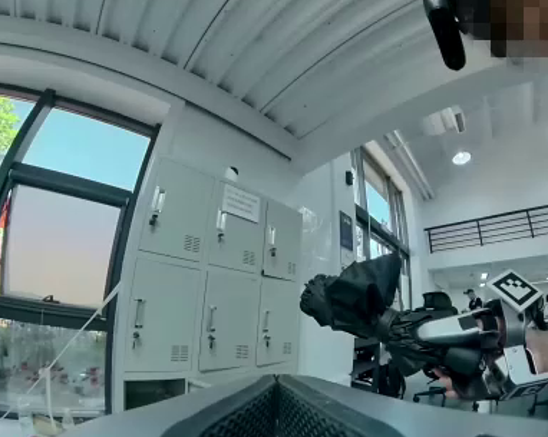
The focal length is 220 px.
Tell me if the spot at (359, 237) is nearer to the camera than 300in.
yes

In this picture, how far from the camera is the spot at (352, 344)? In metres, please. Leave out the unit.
1.365

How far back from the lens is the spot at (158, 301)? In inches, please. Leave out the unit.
29.2

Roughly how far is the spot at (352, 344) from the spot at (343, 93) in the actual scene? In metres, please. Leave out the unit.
2.063

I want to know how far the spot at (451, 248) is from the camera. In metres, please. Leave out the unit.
5.286

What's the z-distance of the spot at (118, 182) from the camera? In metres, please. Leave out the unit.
1.465

